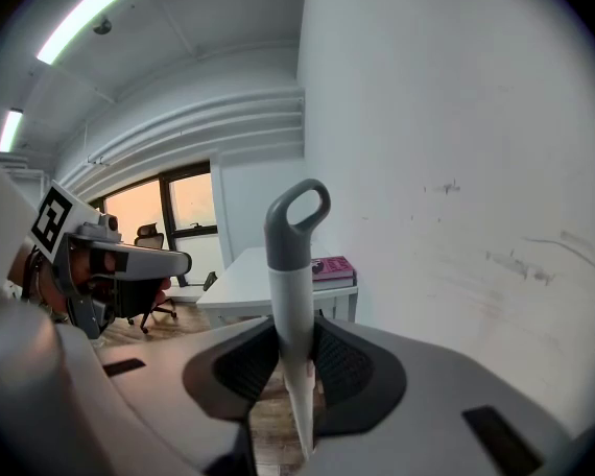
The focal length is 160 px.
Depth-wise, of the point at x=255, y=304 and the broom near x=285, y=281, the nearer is the broom near x=285, y=281.
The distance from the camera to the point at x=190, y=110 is 101 cm.
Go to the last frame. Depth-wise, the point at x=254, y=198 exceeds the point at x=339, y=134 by 114 cm.
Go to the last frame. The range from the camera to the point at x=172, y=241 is 200 cm.
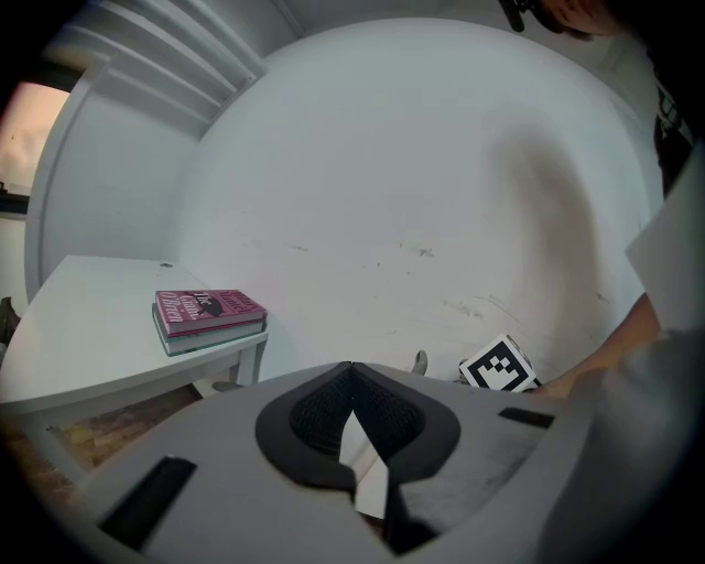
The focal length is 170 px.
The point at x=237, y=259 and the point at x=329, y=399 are 57 cm apart.
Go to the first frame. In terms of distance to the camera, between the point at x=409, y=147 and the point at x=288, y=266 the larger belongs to the point at x=409, y=147.
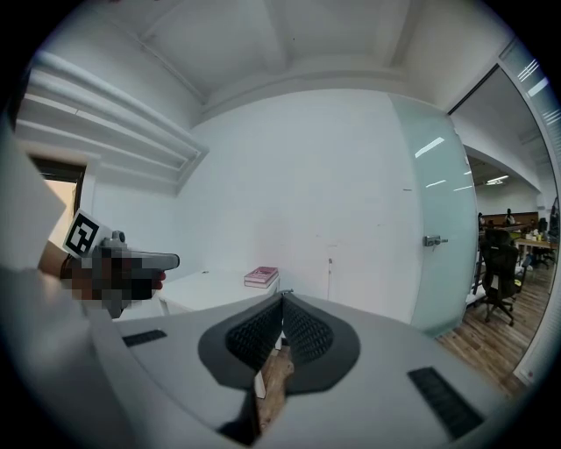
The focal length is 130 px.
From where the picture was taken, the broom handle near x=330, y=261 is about 98 cm away.
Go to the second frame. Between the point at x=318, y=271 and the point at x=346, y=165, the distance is 27 cm.
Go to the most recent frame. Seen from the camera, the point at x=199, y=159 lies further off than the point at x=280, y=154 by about 23 cm.
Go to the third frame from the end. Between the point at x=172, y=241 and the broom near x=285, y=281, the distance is 267 cm.
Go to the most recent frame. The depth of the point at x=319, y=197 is 100 cm.
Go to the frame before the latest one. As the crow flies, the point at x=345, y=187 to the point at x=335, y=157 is 10 cm.
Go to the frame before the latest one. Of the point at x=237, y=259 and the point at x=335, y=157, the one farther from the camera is the point at x=237, y=259.
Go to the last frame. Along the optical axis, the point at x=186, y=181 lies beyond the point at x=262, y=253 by 23 cm.
